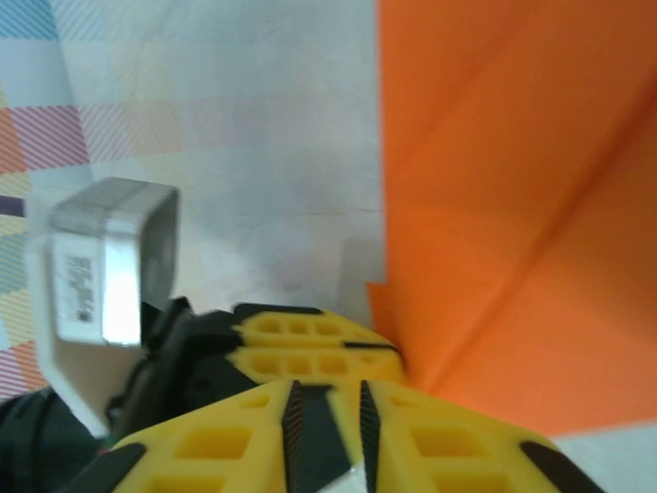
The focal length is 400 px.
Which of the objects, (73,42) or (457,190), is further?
(73,42)

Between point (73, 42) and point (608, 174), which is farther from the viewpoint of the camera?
point (73, 42)

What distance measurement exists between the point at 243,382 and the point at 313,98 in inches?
4.40

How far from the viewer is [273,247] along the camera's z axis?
222 millimetres

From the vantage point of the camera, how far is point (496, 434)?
64mm

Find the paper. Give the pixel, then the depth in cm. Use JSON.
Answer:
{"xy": [513, 206], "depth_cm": 11.0}

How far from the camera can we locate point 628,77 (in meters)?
0.083

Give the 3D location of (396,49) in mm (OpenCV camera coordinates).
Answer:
(23, -62, 126)

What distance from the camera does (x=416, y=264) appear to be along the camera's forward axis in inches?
5.62

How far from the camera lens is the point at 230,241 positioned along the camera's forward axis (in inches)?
10.45

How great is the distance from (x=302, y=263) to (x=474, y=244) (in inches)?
3.89

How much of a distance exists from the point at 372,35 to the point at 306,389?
11.8 centimetres

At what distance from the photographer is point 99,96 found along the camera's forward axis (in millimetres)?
443

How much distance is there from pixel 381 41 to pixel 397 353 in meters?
0.111

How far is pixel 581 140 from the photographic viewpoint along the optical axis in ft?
0.306

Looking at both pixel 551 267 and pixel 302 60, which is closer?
pixel 551 267

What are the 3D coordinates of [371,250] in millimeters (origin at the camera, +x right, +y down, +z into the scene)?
(19, 1, 161)

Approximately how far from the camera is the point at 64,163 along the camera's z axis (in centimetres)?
60.4
